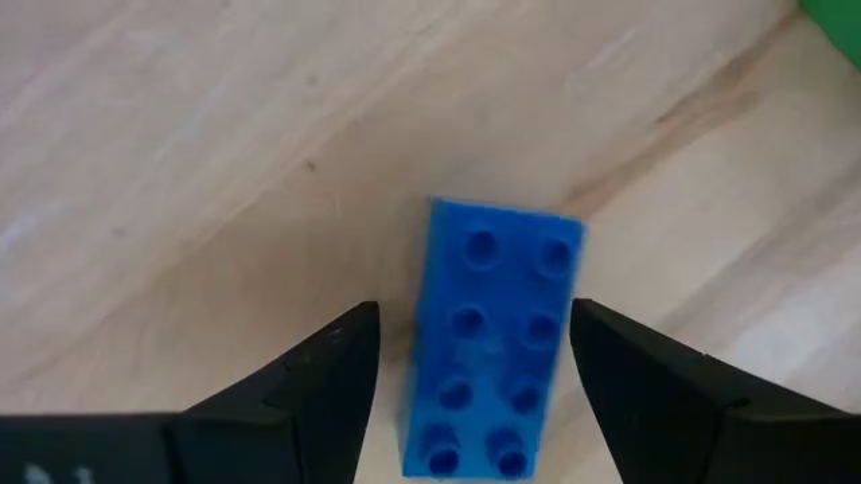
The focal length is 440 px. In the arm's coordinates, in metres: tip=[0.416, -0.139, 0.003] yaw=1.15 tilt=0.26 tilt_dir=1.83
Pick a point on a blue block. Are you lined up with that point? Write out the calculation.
Blue block: pixel (503, 250)
Where the gripper would land: (474, 322)
Offset right in the image ≈ 0.001 m
Offset up in the image ≈ 0.021 m
Image right, in the arm's axes = (cos(yaw), sin(yaw)) = (cos(1.15), sin(1.15)) = (0.408, 0.913)
Image up, in the arm's axes = (-sin(yaw), cos(yaw)) = (-0.913, 0.408)
Move = offset right * image right + offset up * image up = 0.001 * (0.408, 0.913) + 0.021 * (-0.913, 0.408) = (-0.019, 0.009) m
New position = tip + move = (0.416, -0.139) + (-0.019, 0.009) = (0.397, -0.130) m
Distance to move = sqrt((-0.019)^2 + 0.009^2) = 0.021 m
Lined up (within 0.02 m)? 0.021 >= 0.02, so no
